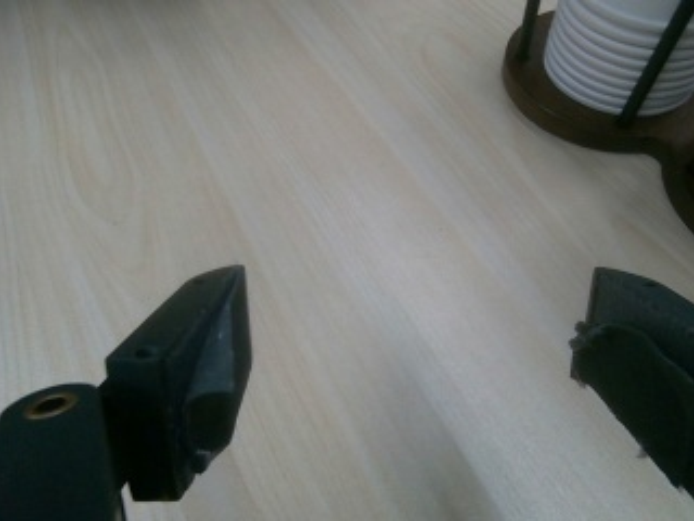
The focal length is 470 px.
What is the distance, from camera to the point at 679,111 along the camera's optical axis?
8.44 inches

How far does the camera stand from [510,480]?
0.490ft

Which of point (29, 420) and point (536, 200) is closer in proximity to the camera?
point (29, 420)

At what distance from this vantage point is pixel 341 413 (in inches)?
6.49

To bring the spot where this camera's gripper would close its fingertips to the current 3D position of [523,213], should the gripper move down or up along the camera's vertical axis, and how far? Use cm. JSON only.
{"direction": "up", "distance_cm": 2.9}

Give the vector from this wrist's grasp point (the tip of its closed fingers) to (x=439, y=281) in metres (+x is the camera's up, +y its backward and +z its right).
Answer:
(0.000, -0.078, 0.023)

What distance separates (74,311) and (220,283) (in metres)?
0.134

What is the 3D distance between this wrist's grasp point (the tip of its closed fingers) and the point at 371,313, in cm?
7.4

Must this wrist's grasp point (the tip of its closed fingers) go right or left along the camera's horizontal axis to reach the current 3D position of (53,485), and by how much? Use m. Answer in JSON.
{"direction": "left", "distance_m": 0.047}

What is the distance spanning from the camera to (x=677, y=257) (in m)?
0.187

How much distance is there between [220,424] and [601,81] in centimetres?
21.7

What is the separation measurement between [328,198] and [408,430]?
0.352ft

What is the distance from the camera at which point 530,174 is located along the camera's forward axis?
0.707 feet

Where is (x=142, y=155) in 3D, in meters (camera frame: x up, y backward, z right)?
(0.052, -0.238, -0.101)

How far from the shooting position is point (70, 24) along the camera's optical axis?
0.991 feet

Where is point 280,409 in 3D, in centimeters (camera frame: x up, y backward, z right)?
(-5.3, -16.8, -2.3)

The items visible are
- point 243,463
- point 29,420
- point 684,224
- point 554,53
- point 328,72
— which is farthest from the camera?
point 328,72

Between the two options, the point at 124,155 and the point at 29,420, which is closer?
the point at 29,420

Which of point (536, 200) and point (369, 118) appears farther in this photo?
point (369, 118)

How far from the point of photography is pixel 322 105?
0.820 ft

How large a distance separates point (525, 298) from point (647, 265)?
2.13 inches

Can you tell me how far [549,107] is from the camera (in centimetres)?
22.3

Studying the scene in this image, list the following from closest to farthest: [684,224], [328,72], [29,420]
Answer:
[29,420] → [684,224] → [328,72]

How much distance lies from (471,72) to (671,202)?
122mm

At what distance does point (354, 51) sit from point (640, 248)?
0.186m

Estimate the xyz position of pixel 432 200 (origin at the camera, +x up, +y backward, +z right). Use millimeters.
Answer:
(27, -211, 39)

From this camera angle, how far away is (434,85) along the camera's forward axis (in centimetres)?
25.3
